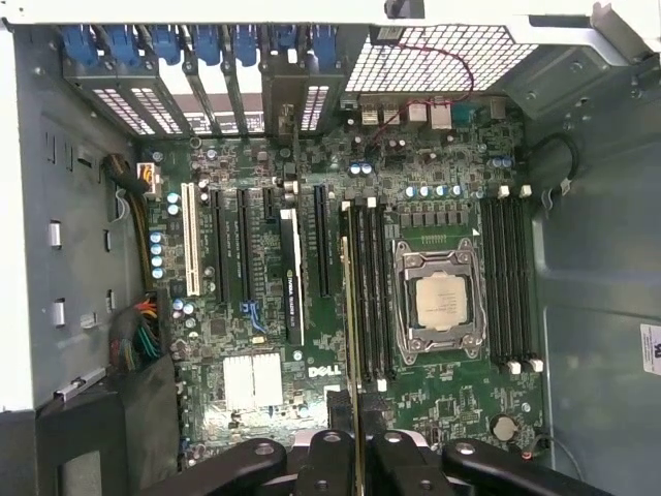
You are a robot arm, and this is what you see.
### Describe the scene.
The photo looks into an open desktop computer case with a green motherboard inside. A processor sits in its metal frame between two groups of memory slots, with expansion slots to the left and blue clips along the top. A black gripper reaches in from the bottom edge, with a thin board held upright between its jaws.

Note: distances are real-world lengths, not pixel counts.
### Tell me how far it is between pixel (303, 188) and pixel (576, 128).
Approx. 8.3 inches.

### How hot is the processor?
Can't tell from the photo.

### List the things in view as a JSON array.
["computer case", "motherboard", "processor", "memory slots", "expansion slots", "heatsink", "coin cell battery", "blue clips", "cables", "gripper"]

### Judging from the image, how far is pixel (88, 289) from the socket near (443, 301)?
Approx. 10.1 inches.

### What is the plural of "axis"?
Axes.

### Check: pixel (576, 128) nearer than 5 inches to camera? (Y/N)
N.

